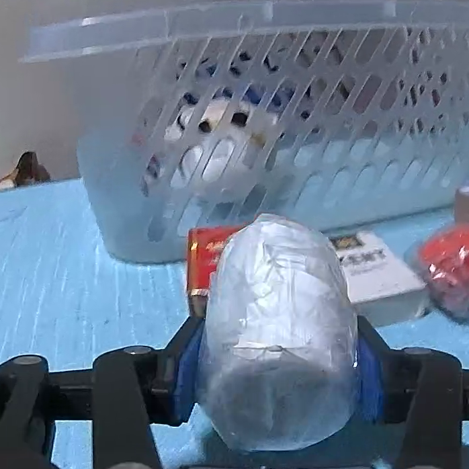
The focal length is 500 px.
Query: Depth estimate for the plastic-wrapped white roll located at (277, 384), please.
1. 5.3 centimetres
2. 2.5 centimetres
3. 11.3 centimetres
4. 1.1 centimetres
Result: 3
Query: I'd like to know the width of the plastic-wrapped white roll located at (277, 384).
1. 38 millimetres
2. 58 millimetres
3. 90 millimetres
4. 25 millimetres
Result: 1
